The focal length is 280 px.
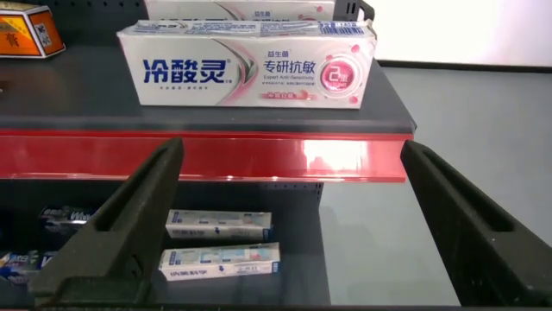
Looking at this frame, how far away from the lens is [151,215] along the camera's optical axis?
0.295ft

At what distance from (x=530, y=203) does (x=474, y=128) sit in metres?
0.810

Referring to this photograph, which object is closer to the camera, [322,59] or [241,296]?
[322,59]

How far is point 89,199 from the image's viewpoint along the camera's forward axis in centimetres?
72.0

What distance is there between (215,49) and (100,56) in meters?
0.205

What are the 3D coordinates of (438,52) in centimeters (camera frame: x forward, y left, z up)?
(345.9, -204.0, 128.4)

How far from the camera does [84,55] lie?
34.1 centimetres

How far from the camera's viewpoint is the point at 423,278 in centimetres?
137.7

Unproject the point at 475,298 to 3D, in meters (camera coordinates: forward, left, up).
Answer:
(0.078, -0.056, -0.040)

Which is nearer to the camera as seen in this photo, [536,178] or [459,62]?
[536,178]

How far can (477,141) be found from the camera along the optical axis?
7.505ft

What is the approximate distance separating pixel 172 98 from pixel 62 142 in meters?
0.102

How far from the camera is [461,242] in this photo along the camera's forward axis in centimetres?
8.4

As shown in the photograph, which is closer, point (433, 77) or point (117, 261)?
point (117, 261)

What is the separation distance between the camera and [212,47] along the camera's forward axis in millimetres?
223

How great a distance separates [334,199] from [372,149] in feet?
5.057

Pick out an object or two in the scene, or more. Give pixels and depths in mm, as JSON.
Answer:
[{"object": "white-and-red box", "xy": [246, 73], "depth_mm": 235}]

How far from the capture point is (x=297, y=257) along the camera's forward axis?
2.057 feet
